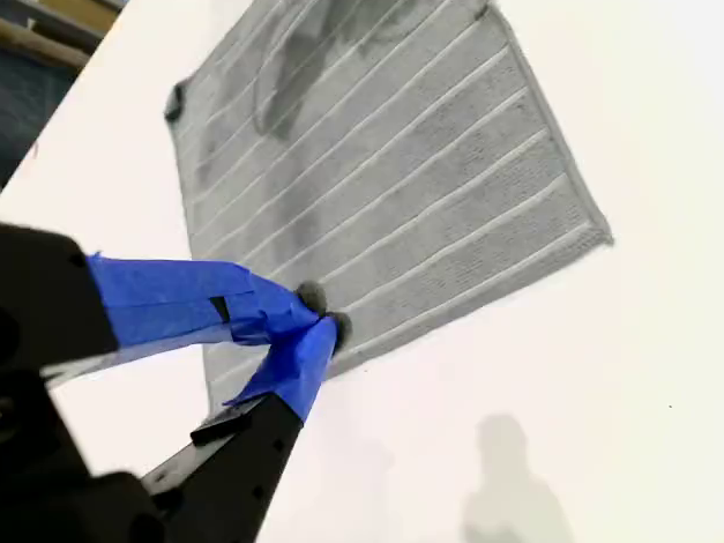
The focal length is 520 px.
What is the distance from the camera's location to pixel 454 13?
11.13 inches

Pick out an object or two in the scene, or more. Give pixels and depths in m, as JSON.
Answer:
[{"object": "towel", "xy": [375, 166], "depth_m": 0.301}]

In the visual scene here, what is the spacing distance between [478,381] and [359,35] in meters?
0.225

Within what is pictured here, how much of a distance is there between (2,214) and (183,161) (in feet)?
1.713

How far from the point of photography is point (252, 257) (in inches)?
14.20

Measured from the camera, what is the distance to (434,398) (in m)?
0.254

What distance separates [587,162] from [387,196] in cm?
10.7

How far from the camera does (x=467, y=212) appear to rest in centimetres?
25.7

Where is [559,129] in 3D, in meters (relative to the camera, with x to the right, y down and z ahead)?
(0.088, -0.063, 0.233)

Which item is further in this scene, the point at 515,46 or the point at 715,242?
the point at 515,46

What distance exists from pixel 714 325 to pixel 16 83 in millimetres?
2328

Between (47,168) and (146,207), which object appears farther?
(47,168)

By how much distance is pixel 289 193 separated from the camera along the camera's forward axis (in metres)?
0.347

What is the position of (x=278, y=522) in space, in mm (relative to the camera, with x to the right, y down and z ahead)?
(-49, 147, 309)

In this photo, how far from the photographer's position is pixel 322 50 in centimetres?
34.9

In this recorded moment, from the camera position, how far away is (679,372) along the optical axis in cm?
18.9

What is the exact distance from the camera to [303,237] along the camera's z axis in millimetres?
330

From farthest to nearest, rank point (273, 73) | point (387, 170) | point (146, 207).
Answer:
point (146, 207), point (273, 73), point (387, 170)
